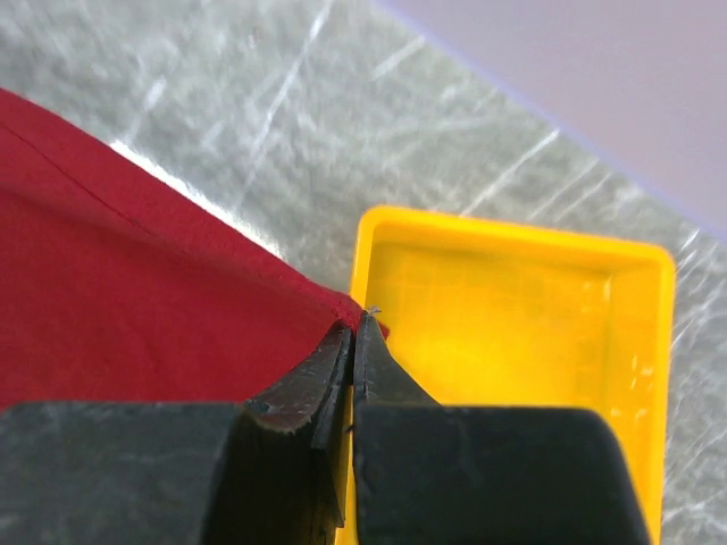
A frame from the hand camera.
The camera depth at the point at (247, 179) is thirty-eight centimetres.
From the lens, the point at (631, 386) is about thirty-six centimetres away.
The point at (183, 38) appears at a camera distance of thirty-nine centimetres.
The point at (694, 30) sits forty-two centimetres from the camera.
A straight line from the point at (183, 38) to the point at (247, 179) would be fourteen centimetres long.
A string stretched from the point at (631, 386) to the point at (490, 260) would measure fifteen centimetres.
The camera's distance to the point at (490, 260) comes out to thirty-eight centimetres.
